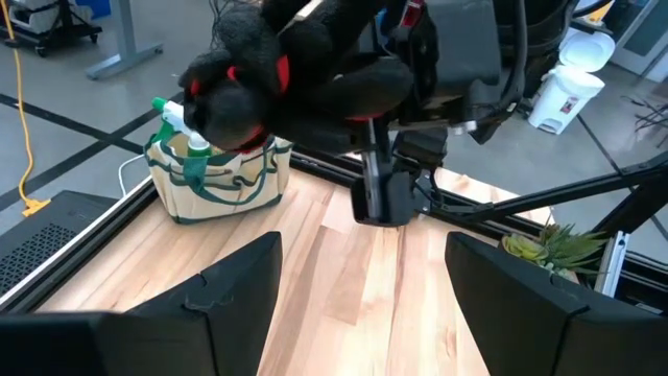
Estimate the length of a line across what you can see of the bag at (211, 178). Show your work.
Actual span ~ 19.4 cm
Edge pixels: (152, 175), (286, 184)
Span in pixels = sqrt((286 - 152)**2 + (184 - 175)**2) = 134 px
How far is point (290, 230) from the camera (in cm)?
53.6
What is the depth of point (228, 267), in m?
0.079
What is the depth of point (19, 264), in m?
0.555
